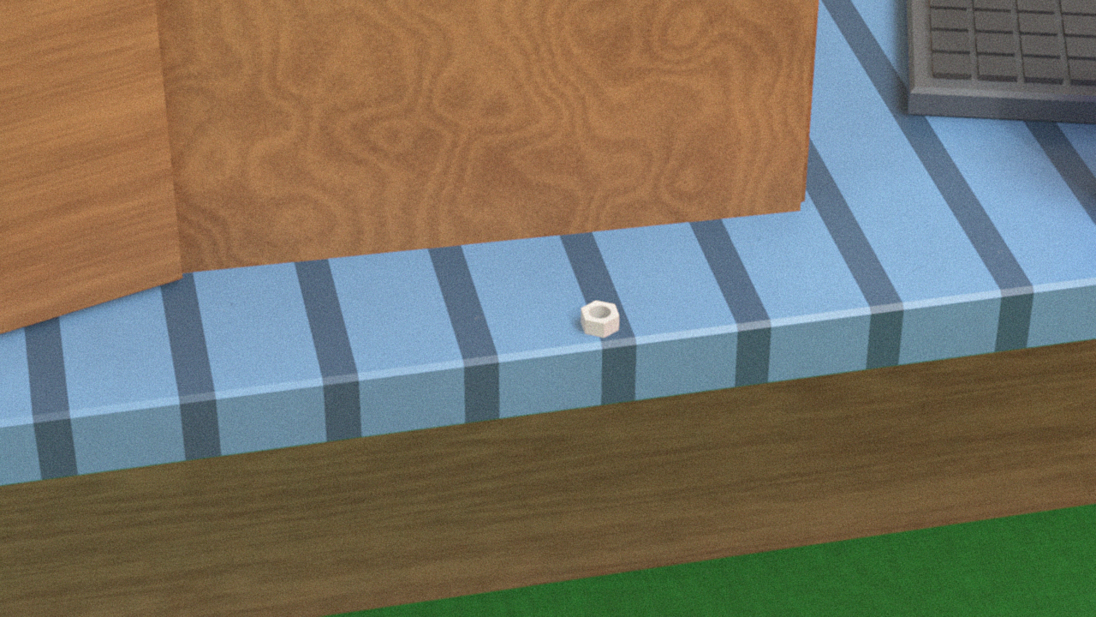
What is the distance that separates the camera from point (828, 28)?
115.1 cm

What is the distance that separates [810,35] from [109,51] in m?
0.264

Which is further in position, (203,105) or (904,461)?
(904,461)

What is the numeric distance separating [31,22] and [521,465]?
3.979 feet

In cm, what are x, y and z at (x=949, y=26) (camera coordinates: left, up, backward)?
(-17.3, 12.1, -111.8)

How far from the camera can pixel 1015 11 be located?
1.135m

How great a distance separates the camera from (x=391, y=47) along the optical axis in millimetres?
956

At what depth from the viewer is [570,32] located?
96.6cm

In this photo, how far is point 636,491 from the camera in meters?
2.123

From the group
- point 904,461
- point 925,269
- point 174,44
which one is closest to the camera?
point 174,44

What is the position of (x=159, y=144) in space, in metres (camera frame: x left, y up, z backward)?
(0.142, 0.060, -0.952)

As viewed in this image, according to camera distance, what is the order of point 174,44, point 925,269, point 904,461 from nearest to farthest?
point 174,44
point 925,269
point 904,461

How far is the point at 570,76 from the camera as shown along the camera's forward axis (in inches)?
38.47

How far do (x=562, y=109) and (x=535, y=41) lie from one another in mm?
32

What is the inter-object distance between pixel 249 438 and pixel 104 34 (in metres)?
0.155

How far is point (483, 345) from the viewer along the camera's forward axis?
0.960m

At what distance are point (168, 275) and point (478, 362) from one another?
4.99 inches

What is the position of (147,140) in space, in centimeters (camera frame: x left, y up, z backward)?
(14.6, 6.1, -94.9)

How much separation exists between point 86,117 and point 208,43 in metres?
0.052

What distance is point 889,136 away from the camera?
1.078 m

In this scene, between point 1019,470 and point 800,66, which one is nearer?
point 800,66

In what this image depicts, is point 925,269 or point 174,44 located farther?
point 925,269

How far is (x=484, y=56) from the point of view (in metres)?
0.966
